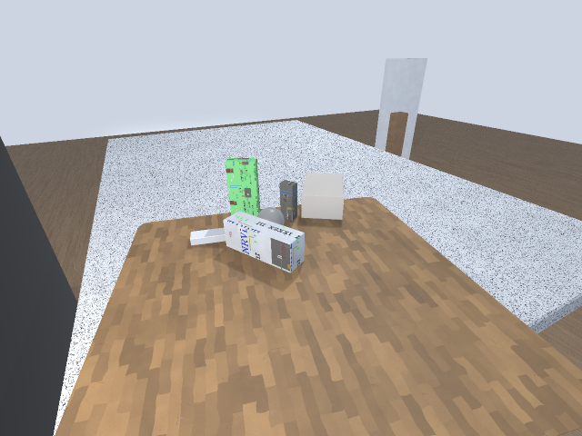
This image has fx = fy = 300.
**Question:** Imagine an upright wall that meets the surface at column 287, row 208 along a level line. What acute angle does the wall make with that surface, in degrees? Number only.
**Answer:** 0

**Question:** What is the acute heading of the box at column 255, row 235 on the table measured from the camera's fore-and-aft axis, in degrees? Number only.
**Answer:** 56

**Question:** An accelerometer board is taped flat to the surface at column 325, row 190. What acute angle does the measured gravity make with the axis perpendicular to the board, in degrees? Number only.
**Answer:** 0

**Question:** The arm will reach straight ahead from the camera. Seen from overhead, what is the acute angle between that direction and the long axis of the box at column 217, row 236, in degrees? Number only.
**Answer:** 77

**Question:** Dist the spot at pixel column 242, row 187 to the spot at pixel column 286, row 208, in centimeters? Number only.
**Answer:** 8

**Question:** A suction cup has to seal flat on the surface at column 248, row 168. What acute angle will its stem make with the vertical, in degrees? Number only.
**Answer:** 90

